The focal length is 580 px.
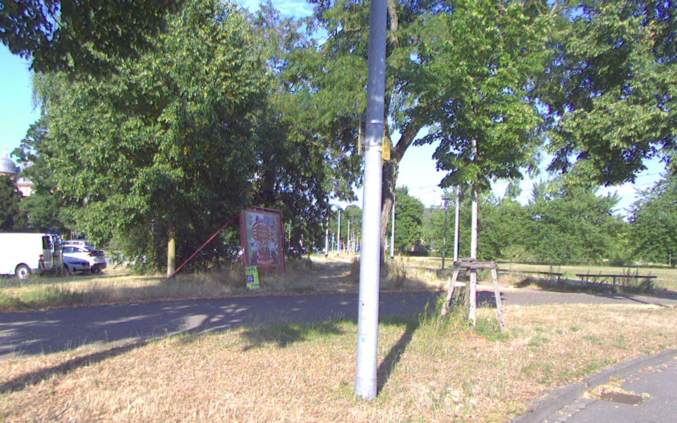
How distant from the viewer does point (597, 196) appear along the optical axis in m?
62.4

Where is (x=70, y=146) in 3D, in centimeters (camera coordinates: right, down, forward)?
(-659, -157, 1347)

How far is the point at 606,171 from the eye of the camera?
16945 mm

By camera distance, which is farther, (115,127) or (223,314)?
(115,127)

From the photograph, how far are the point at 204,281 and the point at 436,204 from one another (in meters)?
57.0

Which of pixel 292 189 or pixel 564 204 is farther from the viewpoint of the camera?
pixel 564 204

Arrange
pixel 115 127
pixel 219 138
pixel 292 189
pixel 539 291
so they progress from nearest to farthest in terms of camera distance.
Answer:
pixel 115 127
pixel 219 138
pixel 539 291
pixel 292 189

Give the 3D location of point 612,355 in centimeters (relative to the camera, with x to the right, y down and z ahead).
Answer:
(367, 190, 839)

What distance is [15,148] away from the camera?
64498 millimetres

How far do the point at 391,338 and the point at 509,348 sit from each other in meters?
1.66

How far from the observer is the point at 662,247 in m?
59.9

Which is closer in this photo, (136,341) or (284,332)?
(136,341)

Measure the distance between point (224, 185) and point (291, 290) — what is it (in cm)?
334

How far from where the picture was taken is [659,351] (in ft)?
29.8

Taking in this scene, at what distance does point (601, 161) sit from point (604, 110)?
9.26ft

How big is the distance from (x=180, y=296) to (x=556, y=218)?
5886 centimetres

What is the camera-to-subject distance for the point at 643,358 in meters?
8.36

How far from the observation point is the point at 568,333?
10.9 meters

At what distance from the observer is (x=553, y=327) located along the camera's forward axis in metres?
11.6

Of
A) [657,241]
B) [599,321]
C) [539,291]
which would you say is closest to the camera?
[599,321]

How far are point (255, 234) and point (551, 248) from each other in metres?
50.8

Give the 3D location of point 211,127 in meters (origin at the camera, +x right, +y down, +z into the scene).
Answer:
(-3.12, -2.00, 13.97)

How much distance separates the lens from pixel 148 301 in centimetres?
1185
